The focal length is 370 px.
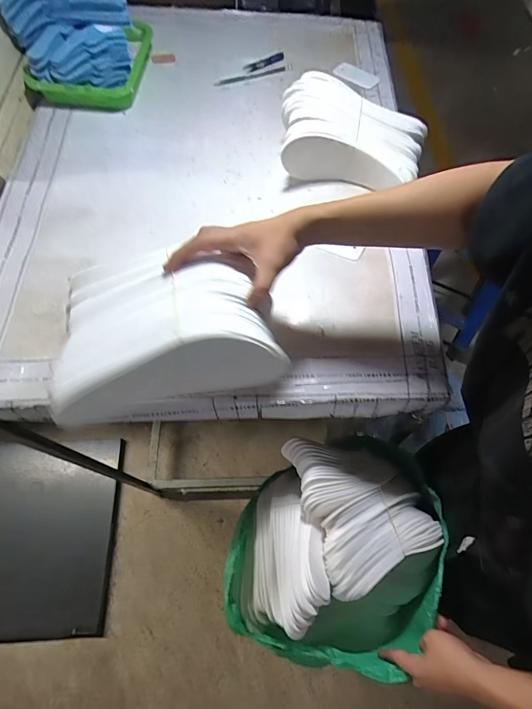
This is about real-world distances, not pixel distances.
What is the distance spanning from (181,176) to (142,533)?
1101mm

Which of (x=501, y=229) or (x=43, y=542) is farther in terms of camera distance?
(x=43, y=542)

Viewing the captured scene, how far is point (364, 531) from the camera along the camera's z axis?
52.5cm

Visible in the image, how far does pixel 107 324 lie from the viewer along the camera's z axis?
1.486ft

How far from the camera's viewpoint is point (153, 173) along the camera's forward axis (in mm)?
796

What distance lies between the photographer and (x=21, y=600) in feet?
3.884

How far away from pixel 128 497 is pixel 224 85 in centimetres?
123.7

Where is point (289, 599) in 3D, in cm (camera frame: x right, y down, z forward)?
(3.3, 34.4, 46.9)

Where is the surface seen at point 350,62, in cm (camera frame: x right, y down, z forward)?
(20.3, -65.0, 91.2)

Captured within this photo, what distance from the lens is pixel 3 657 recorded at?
1118 mm

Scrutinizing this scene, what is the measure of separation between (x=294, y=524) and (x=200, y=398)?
0.248 metres

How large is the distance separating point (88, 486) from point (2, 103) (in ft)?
3.498

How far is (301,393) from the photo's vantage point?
51.7cm

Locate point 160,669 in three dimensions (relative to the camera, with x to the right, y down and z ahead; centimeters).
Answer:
(-32.1, 97.6, 105.8)

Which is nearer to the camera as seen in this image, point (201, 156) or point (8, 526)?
point (201, 156)

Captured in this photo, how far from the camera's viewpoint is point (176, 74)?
929 mm

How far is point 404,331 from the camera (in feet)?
1.816

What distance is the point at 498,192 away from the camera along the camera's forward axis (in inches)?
13.51

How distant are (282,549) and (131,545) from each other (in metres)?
0.926

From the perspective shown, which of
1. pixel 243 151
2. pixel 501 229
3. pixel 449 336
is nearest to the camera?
pixel 501 229

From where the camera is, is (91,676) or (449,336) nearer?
(91,676)

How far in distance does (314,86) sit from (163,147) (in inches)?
12.42

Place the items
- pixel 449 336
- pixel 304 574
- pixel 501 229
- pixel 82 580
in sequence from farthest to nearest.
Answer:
1. pixel 449 336
2. pixel 82 580
3. pixel 304 574
4. pixel 501 229
